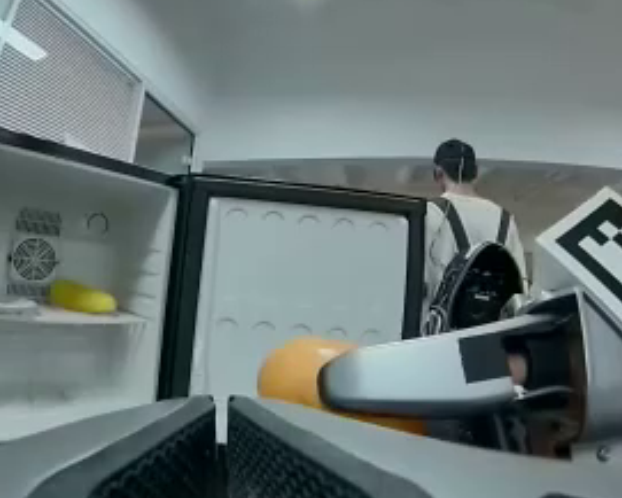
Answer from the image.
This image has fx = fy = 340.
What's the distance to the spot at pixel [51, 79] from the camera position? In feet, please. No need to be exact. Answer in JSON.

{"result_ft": 4}

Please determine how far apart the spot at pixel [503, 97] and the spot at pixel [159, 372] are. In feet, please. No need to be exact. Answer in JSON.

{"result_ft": 10}

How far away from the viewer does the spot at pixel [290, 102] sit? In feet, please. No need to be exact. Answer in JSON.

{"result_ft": 9}

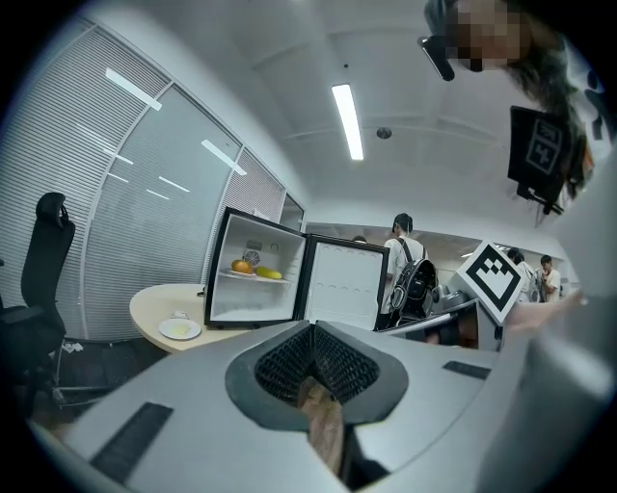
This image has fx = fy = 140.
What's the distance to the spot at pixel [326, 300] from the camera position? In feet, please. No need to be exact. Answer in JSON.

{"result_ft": 2}

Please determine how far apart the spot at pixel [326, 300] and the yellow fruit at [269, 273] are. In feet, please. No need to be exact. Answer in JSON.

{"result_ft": 1}

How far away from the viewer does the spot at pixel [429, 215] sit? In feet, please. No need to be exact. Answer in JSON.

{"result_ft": 8}

